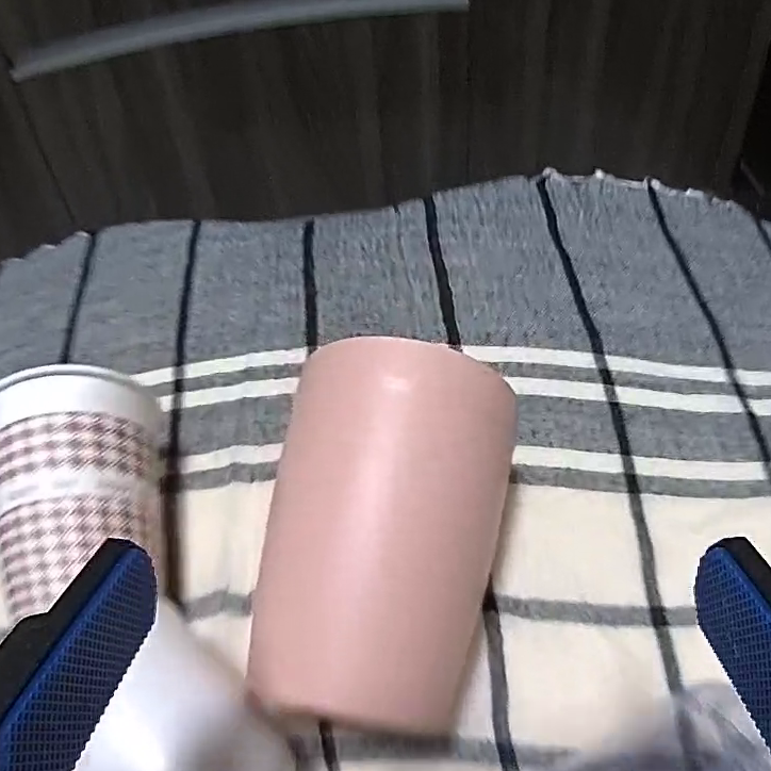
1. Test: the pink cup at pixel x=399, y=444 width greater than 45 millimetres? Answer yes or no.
Yes
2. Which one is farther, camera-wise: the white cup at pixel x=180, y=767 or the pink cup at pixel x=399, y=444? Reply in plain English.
In terms of distance to the camera, between the white cup at pixel x=180, y=767 and the pink cup at pixel x=399, y=444 the larger belongs to the pink cup.
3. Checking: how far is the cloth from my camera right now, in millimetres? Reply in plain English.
Seen from the camera, the cloth lies at a depth of 268 millimetres.
